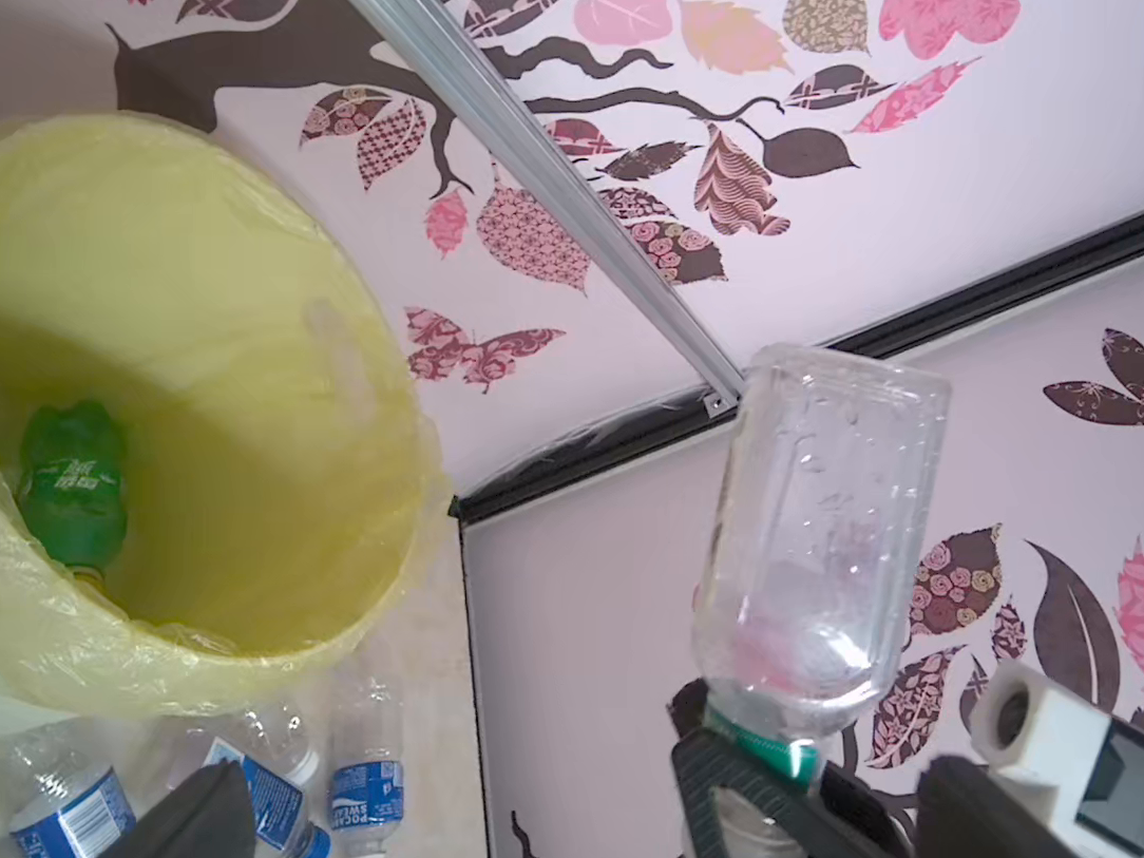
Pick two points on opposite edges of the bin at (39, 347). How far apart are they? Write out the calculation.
Real size ~ 22.4 cm
Edges: (11, 125), (87, 718)
Size in pixels = sqrt((87 - 11)**2 + (718 - 125)**2) = 598 px
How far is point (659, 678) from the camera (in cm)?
84.7
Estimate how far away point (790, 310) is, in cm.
78.4
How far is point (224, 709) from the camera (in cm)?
32.4
